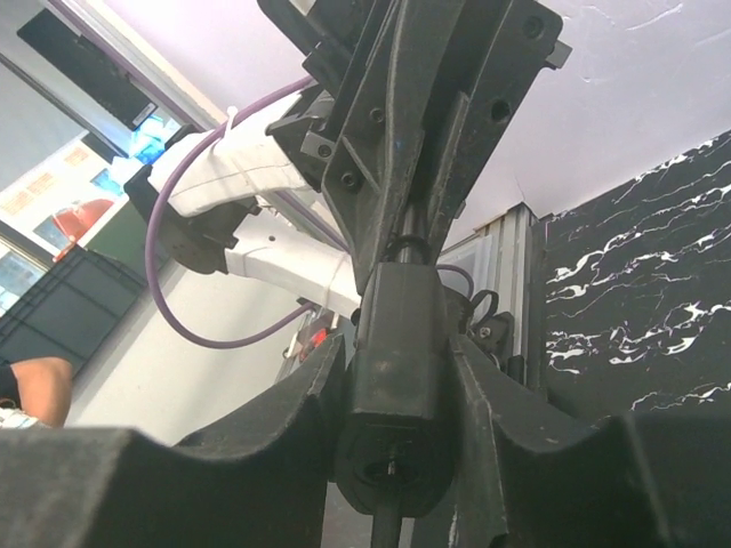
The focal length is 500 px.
Operator: What's the z-distance of the lock at (x=399, y=309) from the camera?
[A] 0.72 metres
[B] 0.23 metres
[C] 0.13 metres
[D] 0.40 metres
Robot: [C]
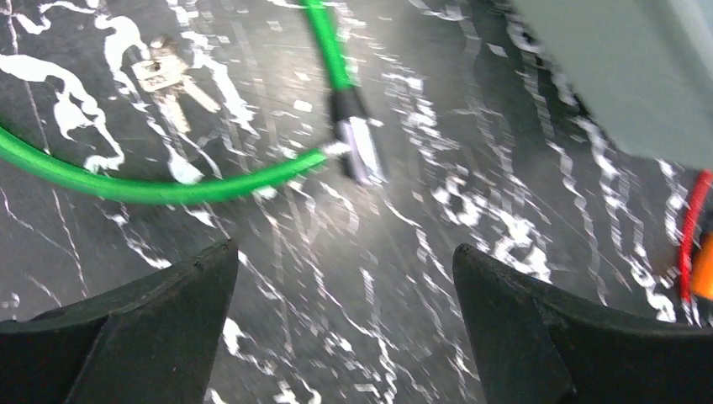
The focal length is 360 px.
Operator: What's the z-distance of the surface at (x=694, y=242) from the camera?
[A] 0.60 metres
[B] 0.22 metres
[C] 0.36 metres
Robot: [C]
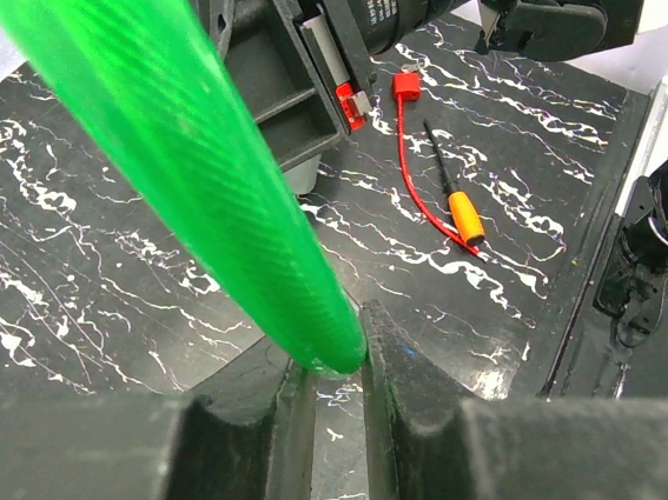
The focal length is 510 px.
Operator: What's the z-distance of the surface at (x=268, y=392) from the camera?
[A] 0.05 metres
[B] 0.08 metres
Robot: [B]
